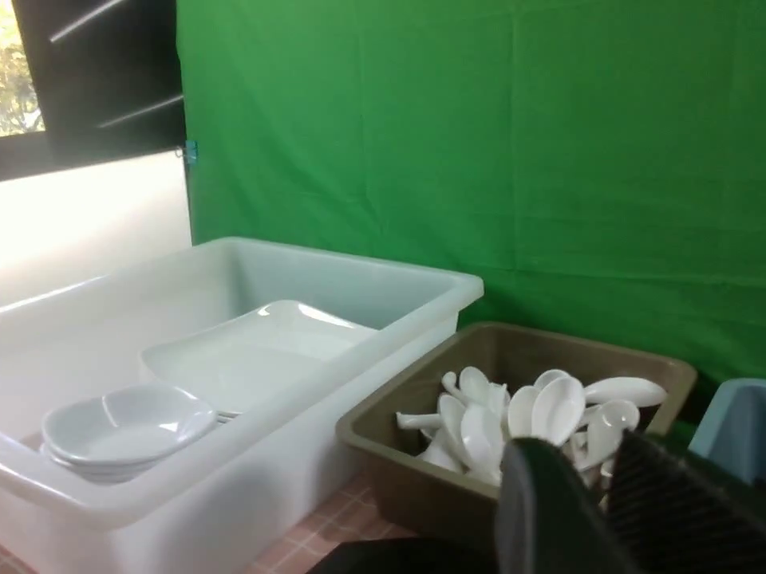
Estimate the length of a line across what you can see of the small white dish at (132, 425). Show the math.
Physical size ≈ 12.2 cm
Opposite edges: (50, 450), (208, 404)
Size in the image = √((208 − 50)² + (450 − 404)²) = 165 px
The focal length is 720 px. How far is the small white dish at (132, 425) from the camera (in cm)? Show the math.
Distance = focal length × physical size / size in the image = 720 × 12.2 / 165 = 53.2 cm
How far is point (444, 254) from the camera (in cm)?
82.7
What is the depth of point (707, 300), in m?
0.665
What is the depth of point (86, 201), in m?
2.178
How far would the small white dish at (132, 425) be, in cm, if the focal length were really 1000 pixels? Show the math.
Distance = focal length × physical size / size in the image = 1000 × 12.2 / 165 = 73.9 cm
